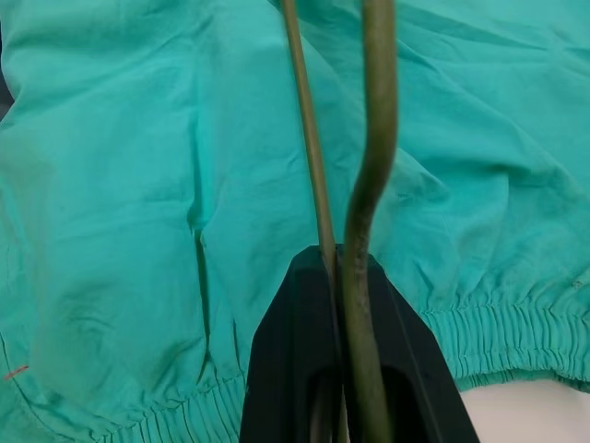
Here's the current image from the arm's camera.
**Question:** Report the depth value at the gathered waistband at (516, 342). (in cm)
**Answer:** Looks like 13.1 centimetres.

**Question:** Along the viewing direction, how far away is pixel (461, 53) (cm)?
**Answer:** Around 18.7 centimetres.

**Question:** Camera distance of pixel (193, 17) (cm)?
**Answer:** The depth is 15.9 centimetres.

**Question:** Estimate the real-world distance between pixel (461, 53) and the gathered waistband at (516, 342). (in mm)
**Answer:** approx 143 millimetres

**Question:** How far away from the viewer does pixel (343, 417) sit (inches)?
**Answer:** Looks like 2.6 inches.

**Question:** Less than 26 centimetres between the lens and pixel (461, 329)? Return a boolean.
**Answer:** true

